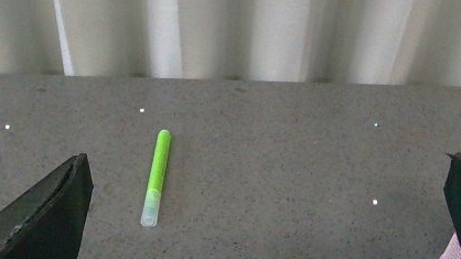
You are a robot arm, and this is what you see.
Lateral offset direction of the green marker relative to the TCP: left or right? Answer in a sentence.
Horizontally, the green marker is offset from the gripper to the left.
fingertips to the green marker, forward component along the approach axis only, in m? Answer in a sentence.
The fingertips would come level with the green marker after a forward move of 0.279 m.
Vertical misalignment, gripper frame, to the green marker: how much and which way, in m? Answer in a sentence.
The vertical component of the green marker's offset from the gripper axis, in the wrist image, is 0.260 m down.
